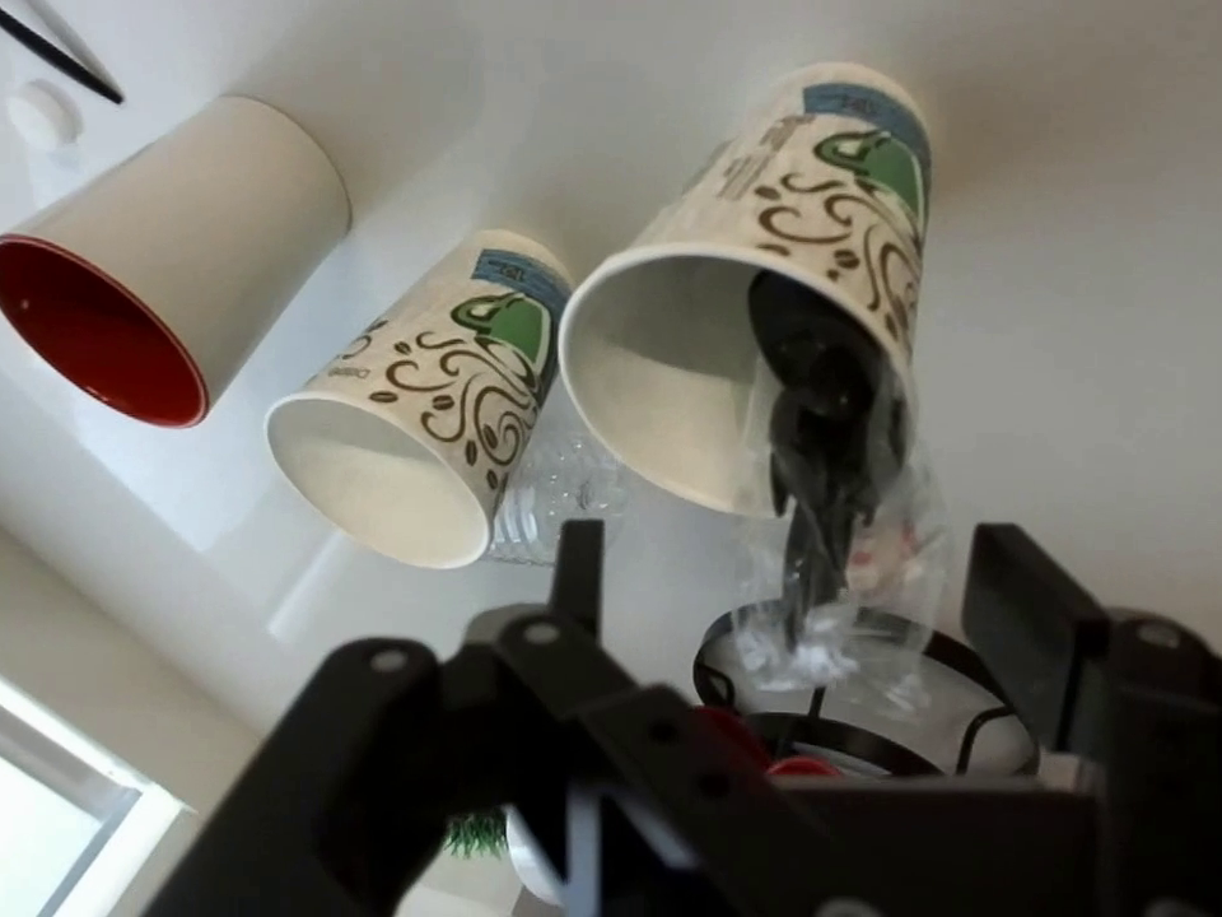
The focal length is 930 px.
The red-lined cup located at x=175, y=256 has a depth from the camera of 31 centimeters.
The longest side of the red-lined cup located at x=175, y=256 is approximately 13 centimeters.
